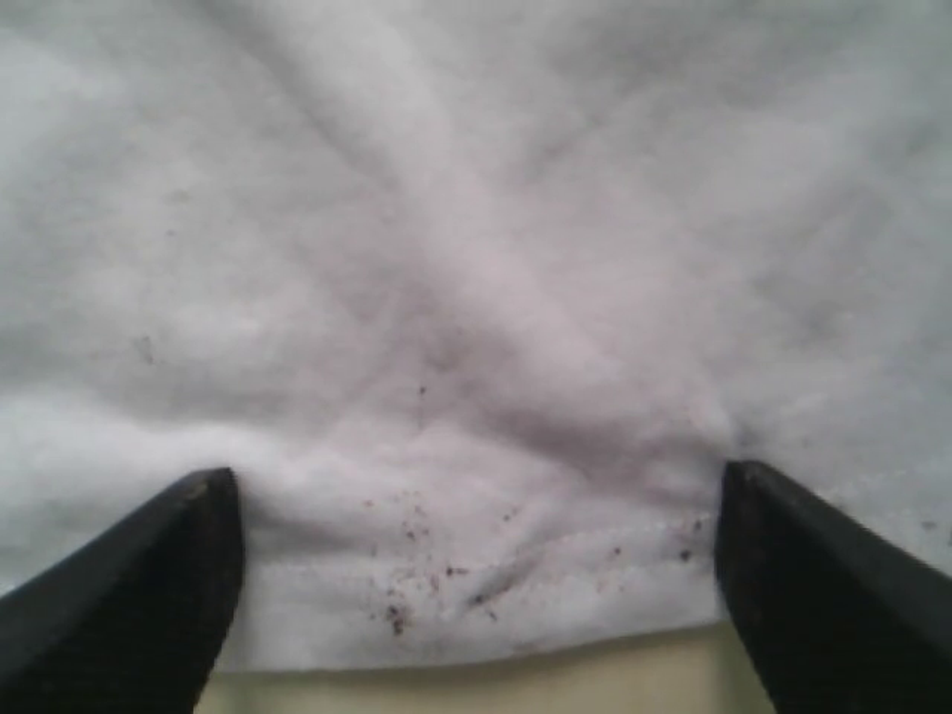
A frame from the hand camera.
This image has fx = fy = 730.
**how far left-right is the hem at pixel (448, 597) relative to the hand
Report lengths in inches. Number only. Use signs: + is right.**
-0.2

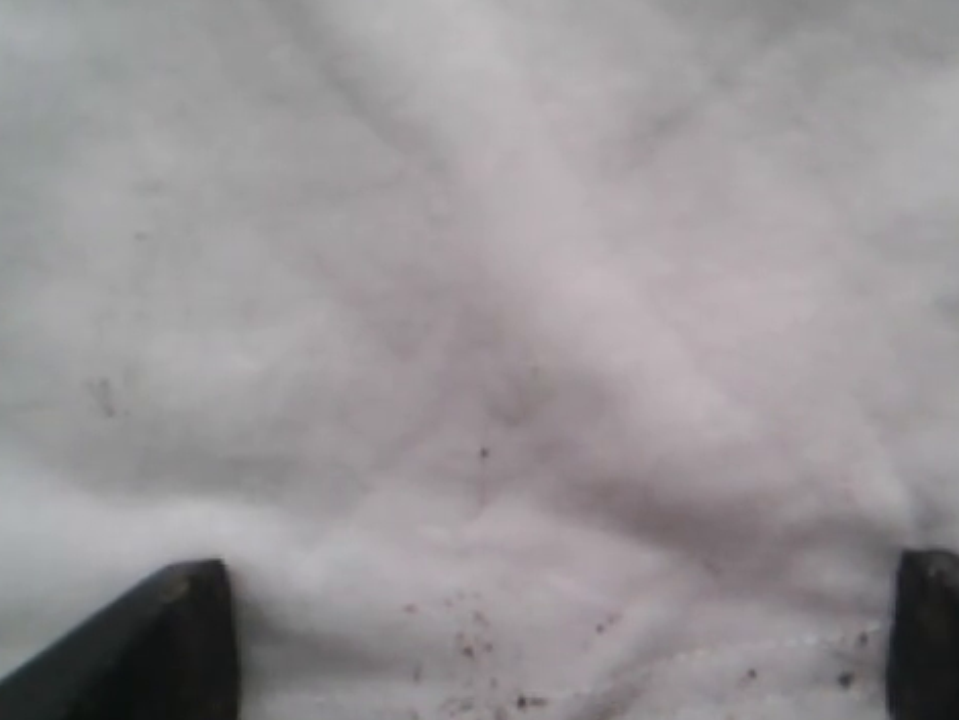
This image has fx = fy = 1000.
**how far left-right is the hem at pixel (722, 682) relative to the hand
Report lengths in inches. Number only. Use signs: + is right.**
0.7

